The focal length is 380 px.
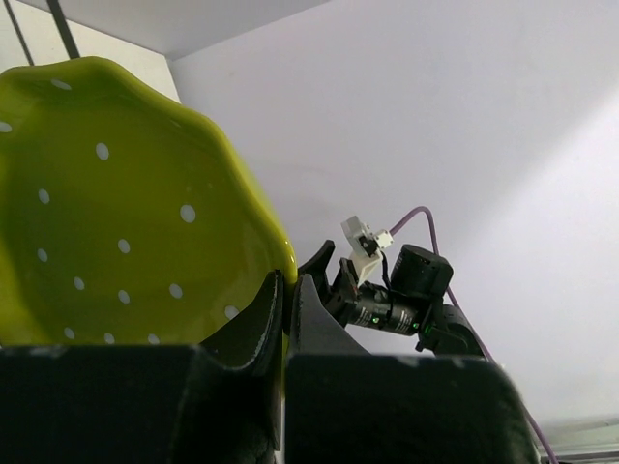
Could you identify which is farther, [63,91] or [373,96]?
[373,96]

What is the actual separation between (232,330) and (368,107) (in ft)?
2.294

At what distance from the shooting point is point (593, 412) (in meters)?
0.838

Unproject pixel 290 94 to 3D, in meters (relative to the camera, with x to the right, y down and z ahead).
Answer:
(-0.034, -0.272, 0.733)

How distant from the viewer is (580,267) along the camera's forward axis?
755 mm

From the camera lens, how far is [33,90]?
16.3 cm

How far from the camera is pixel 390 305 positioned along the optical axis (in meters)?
0.497

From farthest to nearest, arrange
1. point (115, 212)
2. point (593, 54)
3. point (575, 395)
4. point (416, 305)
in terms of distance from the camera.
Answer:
1. point (575, 395)
2. point (593, 54)
3. point (416, 305)
4. point (115, 212)

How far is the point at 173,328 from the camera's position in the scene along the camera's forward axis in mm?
184

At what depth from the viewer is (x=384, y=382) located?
1.25 inches

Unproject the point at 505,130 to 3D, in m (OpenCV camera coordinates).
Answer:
(0.369, -0.194, 0.703)

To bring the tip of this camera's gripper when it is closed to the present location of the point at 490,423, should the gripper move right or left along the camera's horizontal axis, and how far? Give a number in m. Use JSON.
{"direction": "right", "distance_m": 0.020}

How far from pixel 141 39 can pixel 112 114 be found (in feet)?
1.763

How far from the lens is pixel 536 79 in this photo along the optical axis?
2.216ft

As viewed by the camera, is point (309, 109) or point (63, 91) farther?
point (309, 109)

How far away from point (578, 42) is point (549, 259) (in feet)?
1.315

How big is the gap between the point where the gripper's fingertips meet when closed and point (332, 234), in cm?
65.0

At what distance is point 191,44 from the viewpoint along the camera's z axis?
690mm

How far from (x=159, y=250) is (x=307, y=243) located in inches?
25.05

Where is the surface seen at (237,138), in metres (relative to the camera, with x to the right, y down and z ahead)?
(-0.144, -0.195, 0.770)

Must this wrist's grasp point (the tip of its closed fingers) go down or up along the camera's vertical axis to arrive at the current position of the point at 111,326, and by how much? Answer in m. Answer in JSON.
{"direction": "down", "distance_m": 0.029}

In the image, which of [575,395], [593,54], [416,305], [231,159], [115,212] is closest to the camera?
[231,159]

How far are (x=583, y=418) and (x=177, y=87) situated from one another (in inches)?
44.76

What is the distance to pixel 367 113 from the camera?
0.725 m

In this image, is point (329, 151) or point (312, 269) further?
point (329, 151)

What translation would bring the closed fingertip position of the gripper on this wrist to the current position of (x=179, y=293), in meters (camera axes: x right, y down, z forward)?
(-0.055, 0.010, 0.030)

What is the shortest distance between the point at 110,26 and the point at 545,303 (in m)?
0.924
